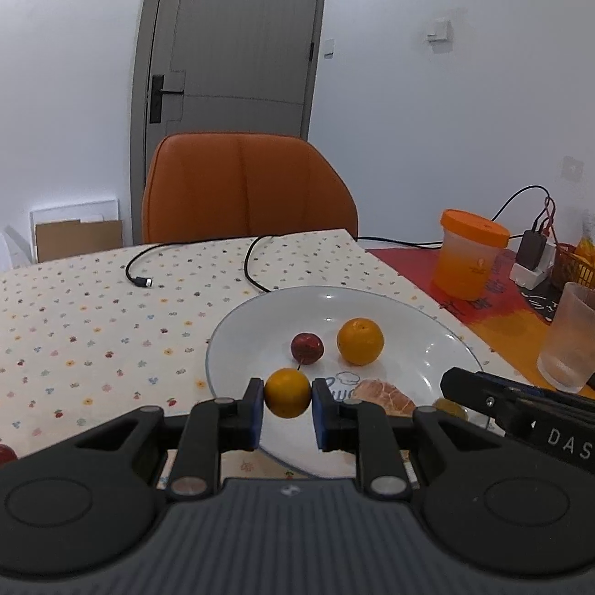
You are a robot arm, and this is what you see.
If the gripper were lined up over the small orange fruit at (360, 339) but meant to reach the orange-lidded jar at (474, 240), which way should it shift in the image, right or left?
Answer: right
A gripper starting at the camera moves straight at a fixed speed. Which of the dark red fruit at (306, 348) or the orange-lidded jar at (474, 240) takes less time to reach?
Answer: the dark red fruit
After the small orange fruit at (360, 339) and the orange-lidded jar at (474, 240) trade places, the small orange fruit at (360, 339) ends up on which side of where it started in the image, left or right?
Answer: right
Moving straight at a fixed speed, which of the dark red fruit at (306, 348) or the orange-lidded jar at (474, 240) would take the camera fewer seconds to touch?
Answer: the dark red fruit
